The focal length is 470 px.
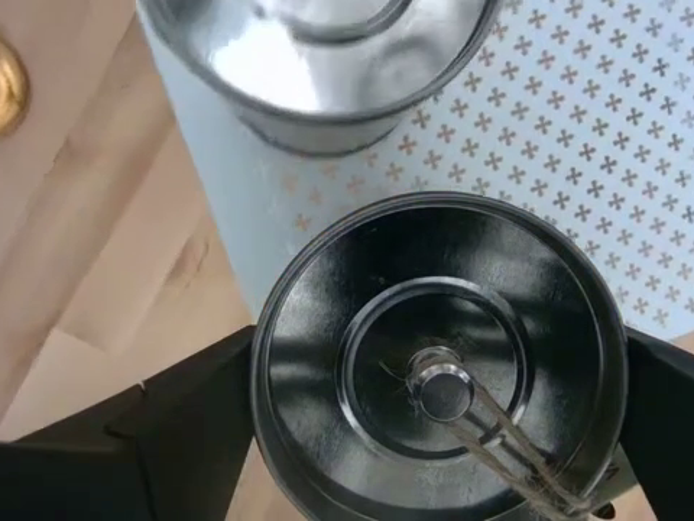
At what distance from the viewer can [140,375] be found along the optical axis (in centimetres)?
32.8

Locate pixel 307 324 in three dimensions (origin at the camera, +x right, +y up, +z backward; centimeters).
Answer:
(-0.8, -1.3, -9.5)

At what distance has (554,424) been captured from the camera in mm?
93

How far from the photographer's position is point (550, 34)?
181mm

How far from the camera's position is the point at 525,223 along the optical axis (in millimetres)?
91

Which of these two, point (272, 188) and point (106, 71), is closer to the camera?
point (272, 188)

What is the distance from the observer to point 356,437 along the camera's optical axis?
96mm

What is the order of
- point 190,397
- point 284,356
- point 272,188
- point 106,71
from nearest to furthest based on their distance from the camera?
1. point 190,397
2. point 284,356
3. point 272,188
4. point 106,71

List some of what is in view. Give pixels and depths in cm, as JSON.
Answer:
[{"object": "squat silver-grey candle holder", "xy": [443, 384], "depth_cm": 8.6}]

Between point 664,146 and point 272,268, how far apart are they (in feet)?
0.566

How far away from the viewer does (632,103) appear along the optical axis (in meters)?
0.186

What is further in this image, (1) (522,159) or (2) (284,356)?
(1) (522,159)

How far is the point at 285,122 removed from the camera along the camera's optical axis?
0.353 ft

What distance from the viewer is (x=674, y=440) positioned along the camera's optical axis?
7.5 cm

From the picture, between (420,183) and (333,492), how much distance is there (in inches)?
4.85

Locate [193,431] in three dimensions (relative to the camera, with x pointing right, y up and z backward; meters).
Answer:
(-0.024, -0.027, -0.075)

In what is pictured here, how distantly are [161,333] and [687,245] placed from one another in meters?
0.309

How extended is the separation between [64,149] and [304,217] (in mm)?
208
